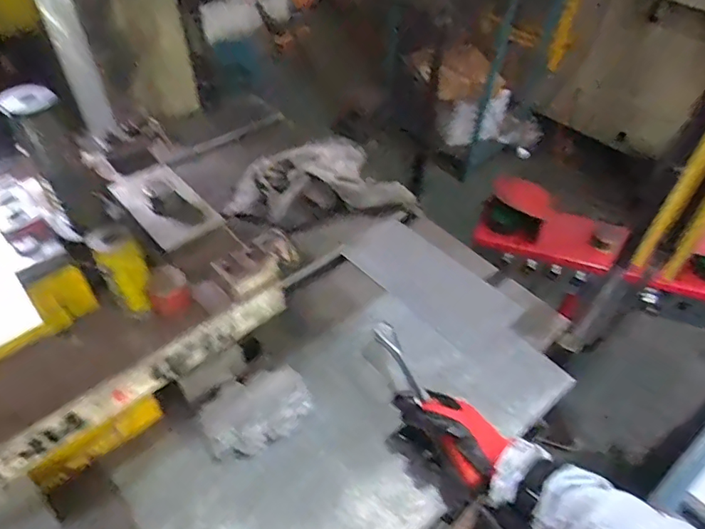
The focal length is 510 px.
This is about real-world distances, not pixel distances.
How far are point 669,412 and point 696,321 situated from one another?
782 mm

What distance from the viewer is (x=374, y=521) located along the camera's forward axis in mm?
539

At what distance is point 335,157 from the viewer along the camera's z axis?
83.9cm

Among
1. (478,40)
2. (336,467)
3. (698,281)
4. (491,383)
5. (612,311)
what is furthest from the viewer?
(478,40)

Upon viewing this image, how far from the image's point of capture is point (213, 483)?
22.19 inches

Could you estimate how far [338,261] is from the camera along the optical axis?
2.599ft

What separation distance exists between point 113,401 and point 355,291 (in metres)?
0.357

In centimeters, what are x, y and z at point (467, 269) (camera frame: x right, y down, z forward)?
(17.9, 0.7, 79.7)

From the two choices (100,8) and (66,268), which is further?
(100,8)

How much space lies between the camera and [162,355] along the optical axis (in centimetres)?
52.1

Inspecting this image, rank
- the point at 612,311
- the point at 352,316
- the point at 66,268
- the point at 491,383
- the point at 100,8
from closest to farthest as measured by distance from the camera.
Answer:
the point at 66,268
the point at 491,383
the point at 352,316
the point at 100,8
the point at 612,311

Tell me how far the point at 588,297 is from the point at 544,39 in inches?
68.67

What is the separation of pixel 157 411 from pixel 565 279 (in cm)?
97.2

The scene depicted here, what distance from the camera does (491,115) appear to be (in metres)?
2.569

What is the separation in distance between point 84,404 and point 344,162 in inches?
20.66

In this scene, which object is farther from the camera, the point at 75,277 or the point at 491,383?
the point at 491,383

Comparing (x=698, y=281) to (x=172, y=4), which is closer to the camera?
(x=172, y=4)

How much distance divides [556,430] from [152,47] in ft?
5.417

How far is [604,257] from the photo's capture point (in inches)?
44.84

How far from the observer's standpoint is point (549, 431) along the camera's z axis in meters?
1.745

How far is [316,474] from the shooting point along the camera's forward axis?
57.1cm

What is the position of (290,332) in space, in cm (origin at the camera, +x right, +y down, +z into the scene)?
(-8.4, 9.2, 69.5)

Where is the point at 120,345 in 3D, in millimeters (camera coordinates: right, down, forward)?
(-231, 81, 512)
